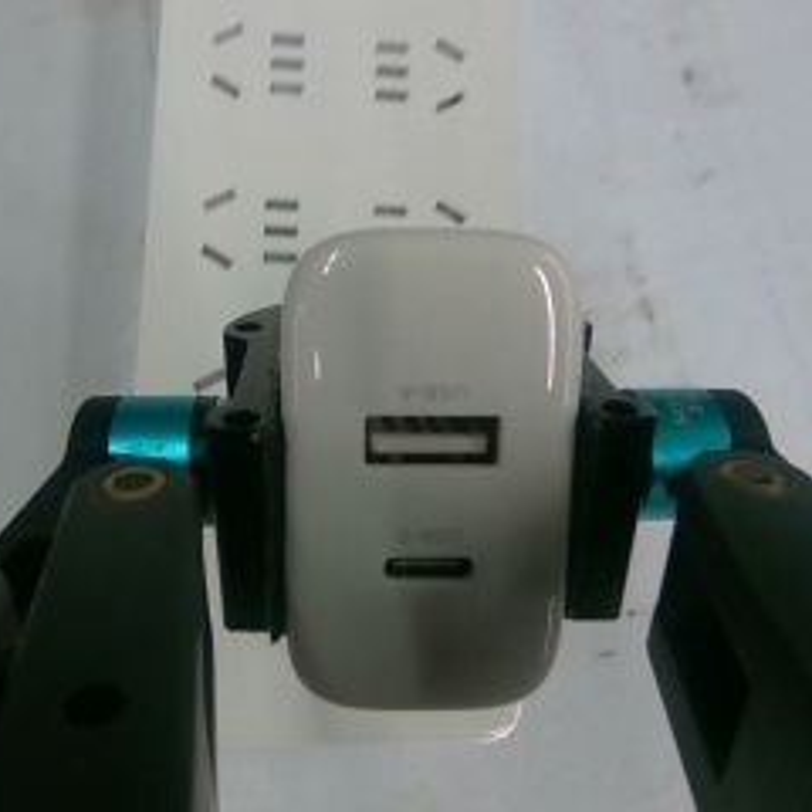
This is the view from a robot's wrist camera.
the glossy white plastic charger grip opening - 3.3 centimetres
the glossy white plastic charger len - 5.8 centimetres
